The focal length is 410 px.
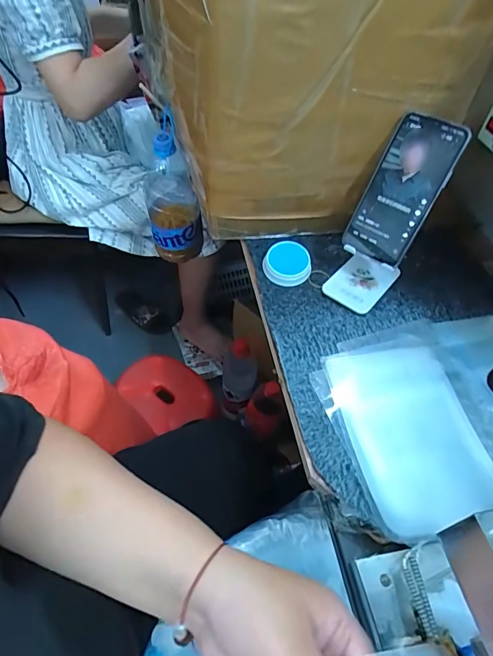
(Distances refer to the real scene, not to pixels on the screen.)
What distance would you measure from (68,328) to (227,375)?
54.0 centimetres

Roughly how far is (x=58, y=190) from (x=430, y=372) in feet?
2.828

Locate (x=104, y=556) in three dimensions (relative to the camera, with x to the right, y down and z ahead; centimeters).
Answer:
(-10.1, 16.1, 29.3)

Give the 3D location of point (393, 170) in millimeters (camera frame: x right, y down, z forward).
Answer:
(169, -182, 466)

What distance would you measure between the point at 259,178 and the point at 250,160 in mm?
28

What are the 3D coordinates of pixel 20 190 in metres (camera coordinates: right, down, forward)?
(-0.541, -0.331, 0.958)

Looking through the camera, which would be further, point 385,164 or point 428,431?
point 385,164

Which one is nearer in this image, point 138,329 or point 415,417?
point 415,417

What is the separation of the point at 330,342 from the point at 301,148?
23.6 cm

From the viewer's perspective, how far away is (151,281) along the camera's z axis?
4.277 ft

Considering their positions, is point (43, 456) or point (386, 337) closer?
point (43, 456)

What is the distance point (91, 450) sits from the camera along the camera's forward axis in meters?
0.355

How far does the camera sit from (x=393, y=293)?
532 millimetres

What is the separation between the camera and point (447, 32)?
399 mm

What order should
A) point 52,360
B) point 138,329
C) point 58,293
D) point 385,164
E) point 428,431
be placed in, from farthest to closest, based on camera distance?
point 138,329 > point 58,293 > point 52,360 > point 385,164 > point 428,431

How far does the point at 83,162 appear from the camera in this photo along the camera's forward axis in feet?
2.987

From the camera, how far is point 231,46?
0.422m

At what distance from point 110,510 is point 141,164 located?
2.806 feet

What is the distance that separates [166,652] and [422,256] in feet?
1.885

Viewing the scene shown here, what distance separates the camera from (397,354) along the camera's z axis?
1.549ft

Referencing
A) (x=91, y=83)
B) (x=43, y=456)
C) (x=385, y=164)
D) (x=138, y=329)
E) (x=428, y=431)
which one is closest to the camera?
(x=43, y=456)

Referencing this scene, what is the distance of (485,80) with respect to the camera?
43.8cm

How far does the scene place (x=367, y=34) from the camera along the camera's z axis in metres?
0.390
